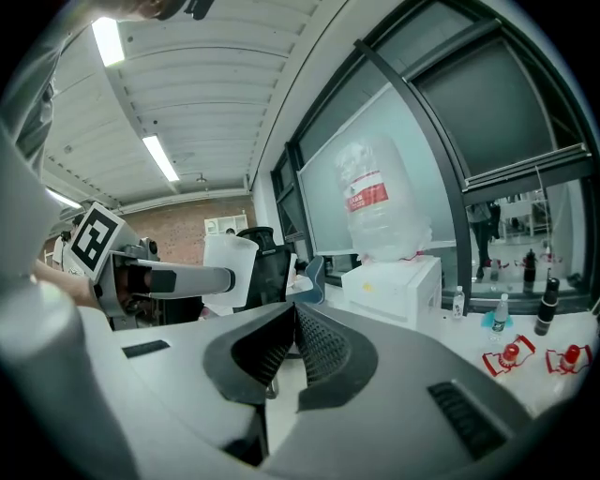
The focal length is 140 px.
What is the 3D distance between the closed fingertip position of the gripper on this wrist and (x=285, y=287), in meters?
0.96

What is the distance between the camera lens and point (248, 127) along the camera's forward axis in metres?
1.85

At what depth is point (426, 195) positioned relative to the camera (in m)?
0.71

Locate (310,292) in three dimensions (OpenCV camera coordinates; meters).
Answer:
(0.130, 0.608, 1.455)

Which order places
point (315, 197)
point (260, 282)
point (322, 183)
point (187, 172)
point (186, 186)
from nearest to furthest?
point (260, 282) < point (322, 183) < point (315, 197) < point (187, 172) < point (186, 186)

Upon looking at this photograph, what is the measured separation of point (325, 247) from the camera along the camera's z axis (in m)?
1.82

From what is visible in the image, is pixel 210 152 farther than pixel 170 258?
No

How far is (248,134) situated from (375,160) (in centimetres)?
241.8

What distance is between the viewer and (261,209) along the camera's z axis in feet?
9.96

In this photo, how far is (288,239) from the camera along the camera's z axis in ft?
8.86

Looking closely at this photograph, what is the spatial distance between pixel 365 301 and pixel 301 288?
1.34 m

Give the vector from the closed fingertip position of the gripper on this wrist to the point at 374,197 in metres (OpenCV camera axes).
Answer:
(0.245, -0.176, 0.299)

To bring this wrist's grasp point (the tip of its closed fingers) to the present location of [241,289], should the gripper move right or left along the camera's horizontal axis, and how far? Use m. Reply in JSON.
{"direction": "left", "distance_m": 0.060}

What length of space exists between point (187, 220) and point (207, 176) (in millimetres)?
1158

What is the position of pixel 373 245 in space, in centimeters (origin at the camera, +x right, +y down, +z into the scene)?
(25.5, 3.0, 44.8)

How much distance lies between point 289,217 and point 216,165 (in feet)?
6.26

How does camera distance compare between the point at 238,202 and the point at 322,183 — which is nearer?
the point at 322,183

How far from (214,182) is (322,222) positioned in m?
2.99

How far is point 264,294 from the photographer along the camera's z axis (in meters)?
0.85

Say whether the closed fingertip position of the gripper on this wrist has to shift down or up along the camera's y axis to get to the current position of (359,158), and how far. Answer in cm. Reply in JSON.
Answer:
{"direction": "up", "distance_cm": 31.1}

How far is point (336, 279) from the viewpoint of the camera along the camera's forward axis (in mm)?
1698

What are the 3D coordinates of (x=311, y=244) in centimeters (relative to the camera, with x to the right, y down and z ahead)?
(18.8, 11.3, 202.7)

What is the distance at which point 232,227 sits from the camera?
126.65 inches

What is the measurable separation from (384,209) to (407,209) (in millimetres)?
72

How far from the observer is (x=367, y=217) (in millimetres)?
437

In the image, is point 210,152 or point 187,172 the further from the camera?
point 187,172

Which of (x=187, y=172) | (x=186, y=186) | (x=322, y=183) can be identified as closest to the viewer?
(x=322, y=183)
